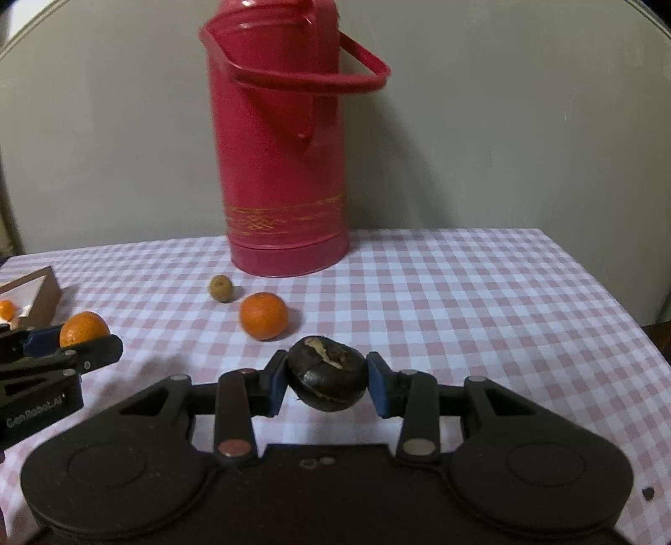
Query: The spot at pixel (558, 196) closer than the spot at pixel (433, 364)?
Result: Nope
Query: How far back from the lens is the spot at pixel (63, 214)?
Result: The camera is 47.1cm from the spot at pixel (63, 214).
Query: the spot at pixel (330, 69) vs the spot at pixel (470, 35), which is further away
Result: The farther one is the spot at pixel (470, 35).
Query: Straight-line distance, the spot at pixel (470, 35) to the spot at pixel (558, 196)?
Result: roughly 29.7cm
Query: Give me the depth of the spot at pixel (347, 48).
Result: I'd estimate 27.4cm.
